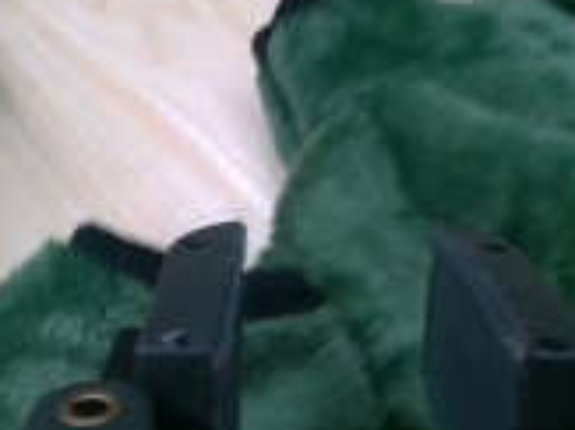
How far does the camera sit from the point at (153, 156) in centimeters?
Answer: 22.5 cm, roughly.
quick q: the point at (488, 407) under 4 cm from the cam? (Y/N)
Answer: N
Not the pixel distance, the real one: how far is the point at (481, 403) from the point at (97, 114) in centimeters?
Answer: approx 18.6 cm
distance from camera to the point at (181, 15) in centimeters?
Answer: 26.4 cm or so.
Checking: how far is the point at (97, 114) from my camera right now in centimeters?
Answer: 23.8 cm or so.
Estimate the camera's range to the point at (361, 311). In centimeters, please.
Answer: 13.5 cm or so.
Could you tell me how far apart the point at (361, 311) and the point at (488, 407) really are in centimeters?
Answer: approx 5.9 cm
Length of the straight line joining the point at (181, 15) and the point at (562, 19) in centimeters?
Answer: Straight line: 13.0 cm.
